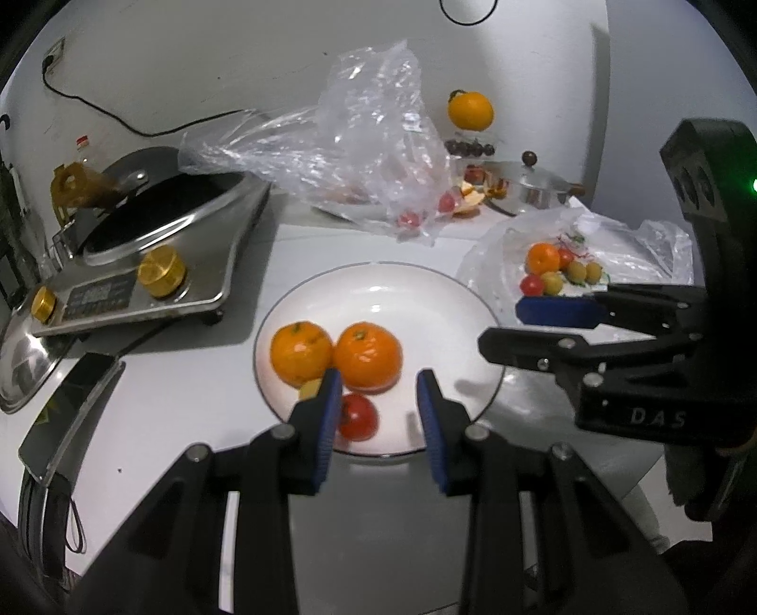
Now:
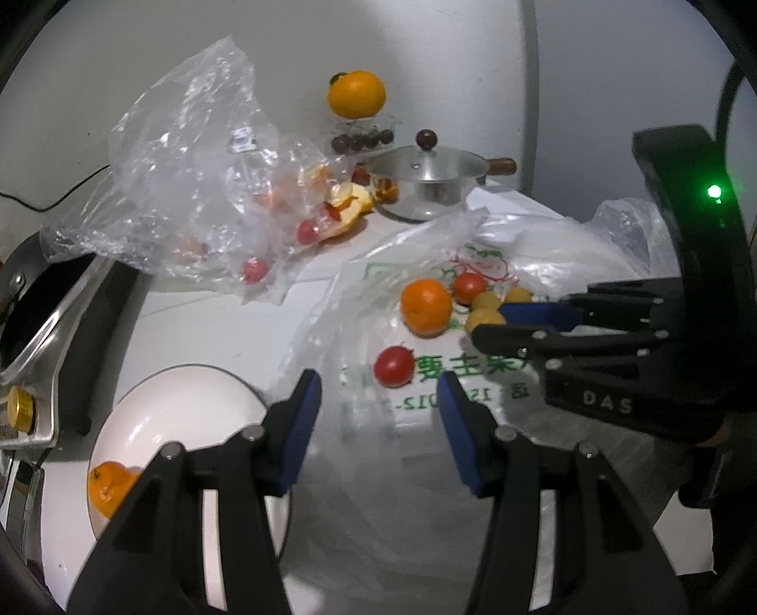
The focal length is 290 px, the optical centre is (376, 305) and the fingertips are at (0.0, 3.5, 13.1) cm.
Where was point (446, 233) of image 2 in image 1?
[556, 219]
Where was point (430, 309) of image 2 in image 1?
[550, 260]
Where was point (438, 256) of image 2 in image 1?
[551, 232]
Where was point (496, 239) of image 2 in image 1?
[584, 229]
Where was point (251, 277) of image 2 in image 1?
[409, 225]
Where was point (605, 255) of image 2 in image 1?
[645, 253]
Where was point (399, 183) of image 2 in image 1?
[510, 185]
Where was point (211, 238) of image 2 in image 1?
[383, 187]
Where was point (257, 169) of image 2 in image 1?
[421, 147]
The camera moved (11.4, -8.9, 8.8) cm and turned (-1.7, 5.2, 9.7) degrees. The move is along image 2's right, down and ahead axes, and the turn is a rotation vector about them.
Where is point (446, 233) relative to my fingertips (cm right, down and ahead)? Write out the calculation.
In image 1: (556, 219)
Lens distortion: too large to triangulate
Depth ≈ 21.3 cm
Right of the camera ≈ 5.4 cm
Down from the camera ≈ -5.5 cm
Offset = (right, down, depth) - fingertips = (5.4, -5.5, 21.3) - (0.0, 3.5, 13.1) = (5.4, -9.0, 8.2) cm
Between the fingers? no
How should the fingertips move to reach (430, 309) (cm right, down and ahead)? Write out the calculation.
In image 1: (550, 260)
Lens distortion: too large to triangulate
Depth ≈ 19.7 cm
Right of the camera = (x - centre x) · depth / focal length = (430 - 376) · 19.7 / 290 = 3.7 cm
Down from the camera = (y - centre y) · depth / focal length = (309 - 305) · 19.7 / 290 = 0.3 cm
Offset = (right, down, depth) - fingertips = (3.7, 0.3, 19.7) - (0.0, 3.5, 13.1) = (3.7, -3.2, 6.6) cm
Between the fingers? no
